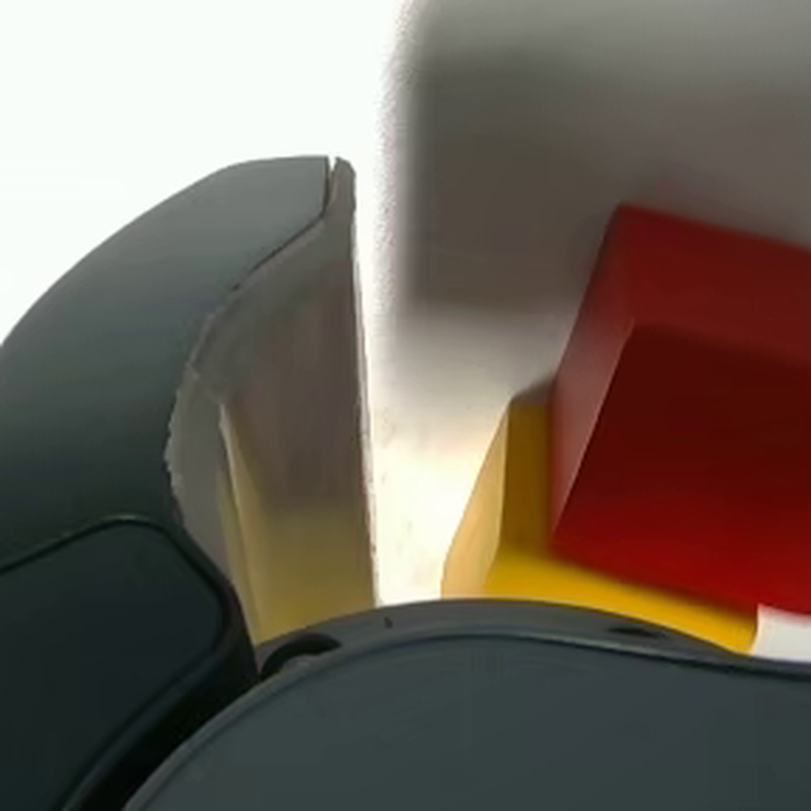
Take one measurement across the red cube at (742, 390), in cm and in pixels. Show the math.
Actual span: about 5.7 cm
Opposite edges: (674, 595), (791, 244)
Span in the image = sqrt((791 - 674)^2 + (595 - 244)^2) = 370 px
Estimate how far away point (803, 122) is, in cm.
16.5
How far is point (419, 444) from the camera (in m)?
0.20
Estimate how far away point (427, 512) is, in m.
0.21
